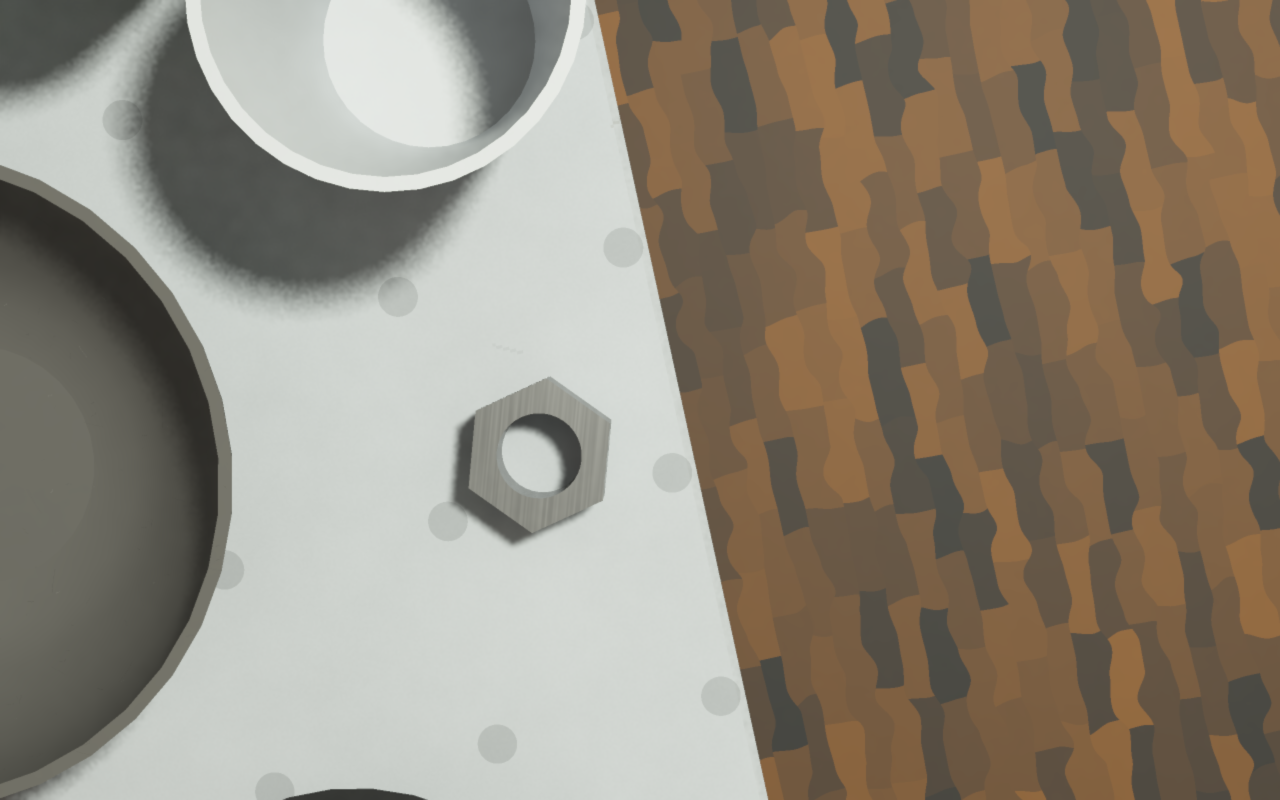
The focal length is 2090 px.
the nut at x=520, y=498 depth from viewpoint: 19.5 inches.
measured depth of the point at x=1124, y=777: 50.8 inches.
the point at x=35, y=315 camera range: 19.9 inches.
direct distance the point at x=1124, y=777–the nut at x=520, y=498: 34.8 inches.
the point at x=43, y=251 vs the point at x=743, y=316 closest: The point at x=43, y=251.
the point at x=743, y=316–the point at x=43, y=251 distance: 32.1 inches.
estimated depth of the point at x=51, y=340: 20.0 inches.
